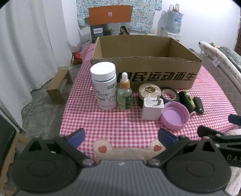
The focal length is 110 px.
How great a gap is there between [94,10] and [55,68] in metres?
0.82

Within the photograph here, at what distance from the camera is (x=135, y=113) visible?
0.26 metres

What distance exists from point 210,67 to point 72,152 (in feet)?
3.02

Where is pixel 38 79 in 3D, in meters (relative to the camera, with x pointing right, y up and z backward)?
(-0.916, 0.260, -0.976)

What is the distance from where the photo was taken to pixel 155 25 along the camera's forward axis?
4.882ft

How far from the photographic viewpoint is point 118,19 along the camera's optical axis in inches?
36.76

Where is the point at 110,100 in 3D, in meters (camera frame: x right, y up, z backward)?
(-0.024, 0.005, -0.248)

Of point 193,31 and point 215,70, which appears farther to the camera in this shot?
point 193,31

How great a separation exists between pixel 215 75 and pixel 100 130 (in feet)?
2.69

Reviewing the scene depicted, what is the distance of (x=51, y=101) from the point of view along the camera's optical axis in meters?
0.90

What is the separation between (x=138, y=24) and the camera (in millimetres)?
1467

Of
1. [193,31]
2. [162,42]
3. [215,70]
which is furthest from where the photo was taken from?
[193,31]

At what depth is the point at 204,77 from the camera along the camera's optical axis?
1.243 ft

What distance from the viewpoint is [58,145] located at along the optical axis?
0.07m

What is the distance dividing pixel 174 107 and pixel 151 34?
181.8cm

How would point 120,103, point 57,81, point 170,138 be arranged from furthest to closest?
point 57,81
point 120,103
point 170,138

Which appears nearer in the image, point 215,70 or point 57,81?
point 215,70

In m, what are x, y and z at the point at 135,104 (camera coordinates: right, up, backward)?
(0.033, -0.004, -0.282)

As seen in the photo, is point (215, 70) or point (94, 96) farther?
point (215, 70)

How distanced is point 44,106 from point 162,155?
1.07 metres

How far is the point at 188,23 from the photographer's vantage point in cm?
133.2

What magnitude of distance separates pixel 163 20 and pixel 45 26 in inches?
67.60

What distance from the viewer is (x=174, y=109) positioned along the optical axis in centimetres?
26.2
